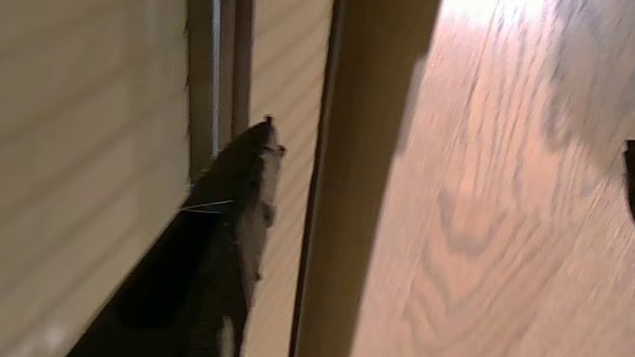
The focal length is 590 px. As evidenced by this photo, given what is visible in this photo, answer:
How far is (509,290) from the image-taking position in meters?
0.580

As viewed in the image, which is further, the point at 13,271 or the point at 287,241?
the point at 287,241

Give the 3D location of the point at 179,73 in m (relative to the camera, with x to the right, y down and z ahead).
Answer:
(-0.049, -0.039, 0.228)

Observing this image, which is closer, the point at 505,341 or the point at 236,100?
the point at 236,100

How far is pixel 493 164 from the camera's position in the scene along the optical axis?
0.491 metres

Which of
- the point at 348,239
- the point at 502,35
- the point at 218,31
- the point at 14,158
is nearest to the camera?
the point at 14,158

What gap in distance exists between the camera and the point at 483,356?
648mm

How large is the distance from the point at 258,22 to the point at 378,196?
1.081ft

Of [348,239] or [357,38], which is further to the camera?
[348,239]

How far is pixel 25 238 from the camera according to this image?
0.183 meters

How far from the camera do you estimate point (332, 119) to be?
1.692 ft

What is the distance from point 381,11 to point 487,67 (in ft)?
0.290

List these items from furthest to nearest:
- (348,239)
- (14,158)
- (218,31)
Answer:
(348,239) > (218,31) > (14,158)

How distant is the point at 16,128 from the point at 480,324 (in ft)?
1.810

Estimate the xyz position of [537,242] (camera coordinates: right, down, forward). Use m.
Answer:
(0.208, 0.060, 0.532)

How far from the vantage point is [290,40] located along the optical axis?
1.006 ft

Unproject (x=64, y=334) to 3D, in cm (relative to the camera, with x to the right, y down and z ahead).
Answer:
(-8.7, 5.4, 21.9)

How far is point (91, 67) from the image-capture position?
0.598 feet

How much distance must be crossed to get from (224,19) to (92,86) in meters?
0.065

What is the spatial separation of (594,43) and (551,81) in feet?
0.136

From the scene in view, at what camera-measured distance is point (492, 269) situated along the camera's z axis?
1.877ft

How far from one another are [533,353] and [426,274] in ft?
0.498

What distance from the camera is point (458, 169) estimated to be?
20.10 inches
